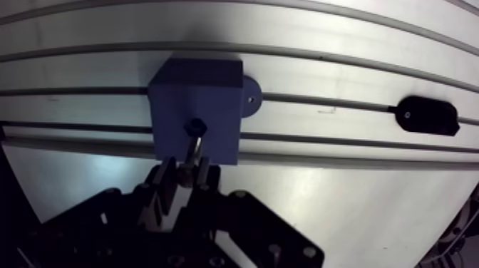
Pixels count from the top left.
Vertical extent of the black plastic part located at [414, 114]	3.0 centimetres.
